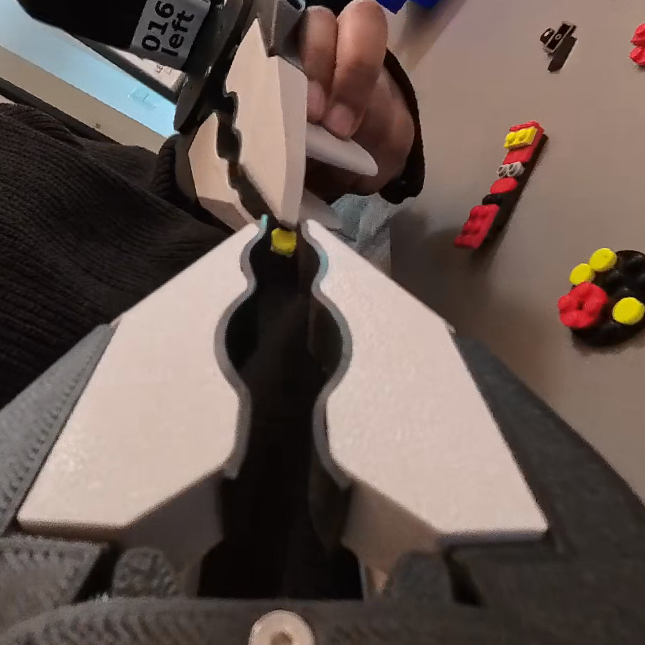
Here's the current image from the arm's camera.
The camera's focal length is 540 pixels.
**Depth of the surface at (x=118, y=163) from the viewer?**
Depth: 39.6 cm.

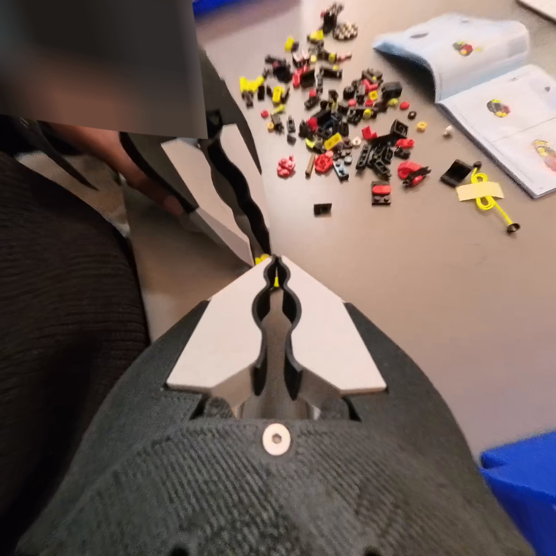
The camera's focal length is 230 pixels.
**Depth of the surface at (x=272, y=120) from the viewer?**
Depth: 25.9 cm.

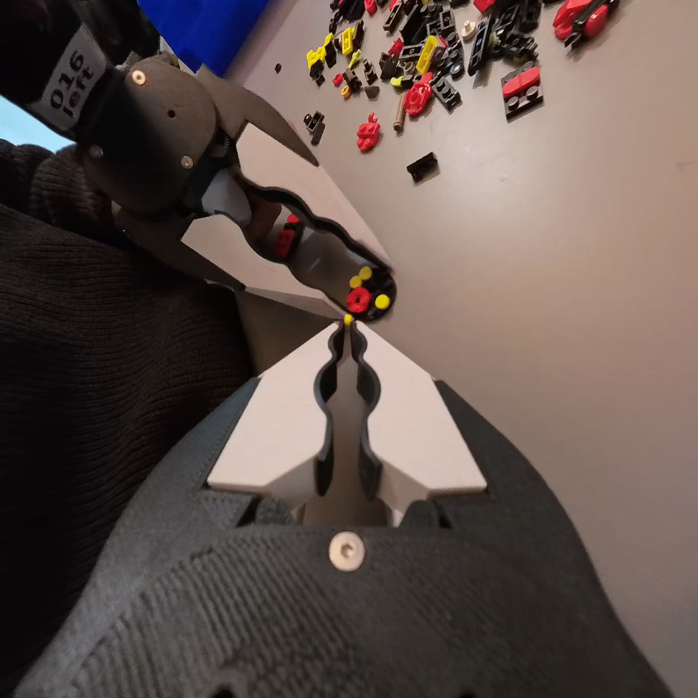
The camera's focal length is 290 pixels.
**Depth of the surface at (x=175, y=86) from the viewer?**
Depth: 14.2 cm.

